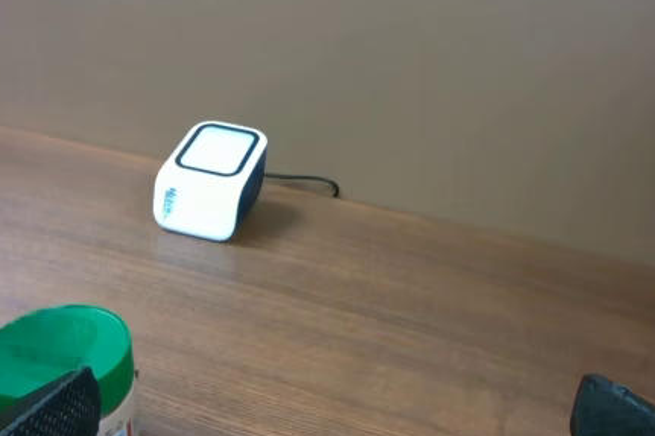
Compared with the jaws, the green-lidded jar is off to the left.
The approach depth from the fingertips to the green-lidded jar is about 118 mm.
